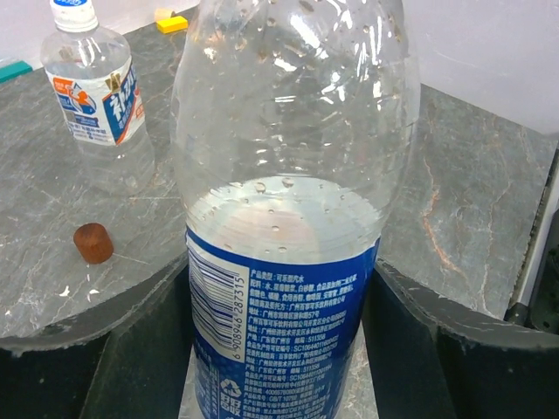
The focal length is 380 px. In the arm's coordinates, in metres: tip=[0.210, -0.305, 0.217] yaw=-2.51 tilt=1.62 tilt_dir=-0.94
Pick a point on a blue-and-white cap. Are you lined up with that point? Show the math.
Blue-and-white cap: pixel (76, 19)
Going straight down, the gripper lands at: (279, 257)
Offset right in the image ≈ -0.159 m
Offset up in the image ≈ 0.220 m
Image right, in the arm's axes = (cos(yaw), sin(yaw)) = (cos(-2.51), sin(-2.51)) = (-0.807, -0.590)
Image up, in the arm's axes = (-sin(yaw), cos(yaw)) = (0.590, -0.807)
Move = offset right × image right + offset up × image up = -0.159 × (-0.807, -0.590) + 0.220 × (0.590, -0.807) = (0.258, -0.084) m
New position = tip + move = (0.210, -0.305) + (0.258, -0.084) = (0.468, -0.389) m
Length of the move = √(0.258² + (-0.084)²) = 0.271 m
Lined up (within 0.02 m)? 0.271 ≥ 0.02, so no
